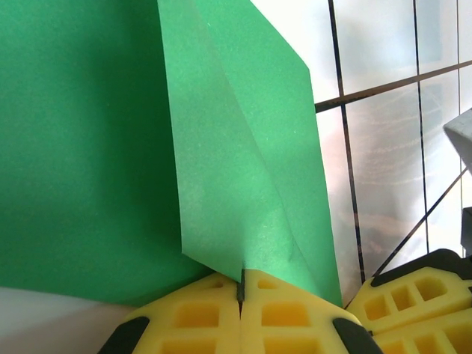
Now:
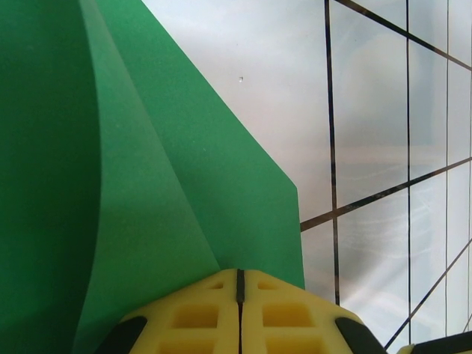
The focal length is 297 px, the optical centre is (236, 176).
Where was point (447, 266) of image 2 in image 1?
[462, 170]
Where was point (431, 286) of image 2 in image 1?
[445, 189]
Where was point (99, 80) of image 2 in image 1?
out of view
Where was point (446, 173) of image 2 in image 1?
[458, 72]
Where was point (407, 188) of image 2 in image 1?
[417, 84]
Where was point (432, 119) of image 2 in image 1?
[442, 8]
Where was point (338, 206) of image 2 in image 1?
[345, 93]
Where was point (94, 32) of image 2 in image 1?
out of view
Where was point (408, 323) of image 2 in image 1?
[425, 221]
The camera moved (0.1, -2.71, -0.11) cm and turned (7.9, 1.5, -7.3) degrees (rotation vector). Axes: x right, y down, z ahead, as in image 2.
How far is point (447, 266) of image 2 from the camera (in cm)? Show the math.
In image 1: (462, 170)
Lens distortion: small
Without the rotation = (462, 170) rotated by (-7.9, -1.5, 7.3) degrees = (449, 239)
Shift in y = 239 - 266 = -27 px
Pixels from centre = 239 - 176 = 63 px
Depth = (focal length × move down - pixels from centre × move ahead) / shift = (297 × (-2.71) - 63 × (-0.11)) / (-27) = (-804.87 - (-6.93)) / (-27) = -797.94 / (-27) = 29.6 cm
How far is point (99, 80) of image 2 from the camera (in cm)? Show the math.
In image 1: out of view, so can't triangulate
Depth by eye ≈ 6.3 cm
